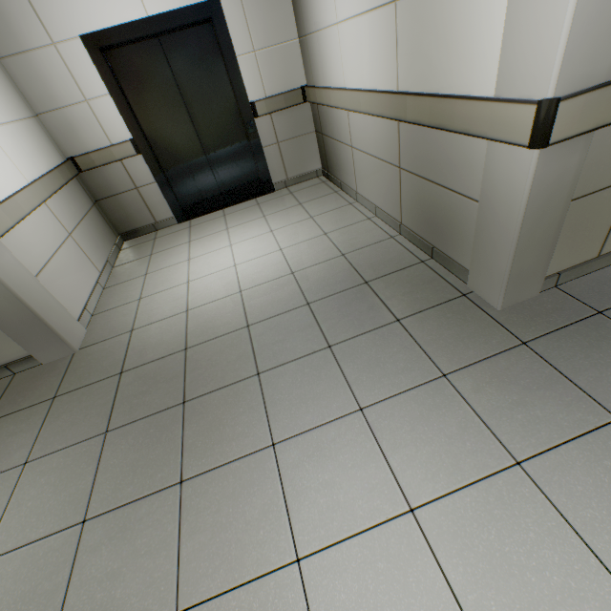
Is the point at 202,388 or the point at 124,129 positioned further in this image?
the point at 124,129

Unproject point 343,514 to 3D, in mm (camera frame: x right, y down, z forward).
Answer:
(161, 892, 1306)

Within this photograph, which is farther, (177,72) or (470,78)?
(177,72)

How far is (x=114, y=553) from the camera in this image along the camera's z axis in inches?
54.7

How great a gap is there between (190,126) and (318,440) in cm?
413

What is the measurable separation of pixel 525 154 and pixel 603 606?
1.70 meters

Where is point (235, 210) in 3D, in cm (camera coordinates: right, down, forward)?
(-100, -136, 436)

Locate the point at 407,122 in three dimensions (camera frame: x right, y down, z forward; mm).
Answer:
(705, -1267, 2117)

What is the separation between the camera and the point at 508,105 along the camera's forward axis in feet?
4.48

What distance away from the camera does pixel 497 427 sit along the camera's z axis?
143 cm

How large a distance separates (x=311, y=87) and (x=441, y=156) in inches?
97.7

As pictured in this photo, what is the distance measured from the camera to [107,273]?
361 centimetres

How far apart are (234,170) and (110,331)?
9.27 ft

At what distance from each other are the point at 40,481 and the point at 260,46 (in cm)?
457

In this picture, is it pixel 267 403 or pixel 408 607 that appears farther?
pixel 267 403

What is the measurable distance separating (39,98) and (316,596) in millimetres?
4964

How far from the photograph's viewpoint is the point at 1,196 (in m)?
2.46

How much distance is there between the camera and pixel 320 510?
1.34 m

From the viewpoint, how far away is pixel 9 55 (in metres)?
3.10

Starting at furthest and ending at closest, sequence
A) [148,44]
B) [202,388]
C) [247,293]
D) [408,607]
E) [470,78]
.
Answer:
[148,44] > [247,293] > [202,388] > [470,78] > [408,607]

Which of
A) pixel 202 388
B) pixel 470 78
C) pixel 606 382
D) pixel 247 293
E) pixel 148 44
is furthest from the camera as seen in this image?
pixel 148 44

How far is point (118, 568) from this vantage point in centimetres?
134

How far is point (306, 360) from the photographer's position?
1.99m
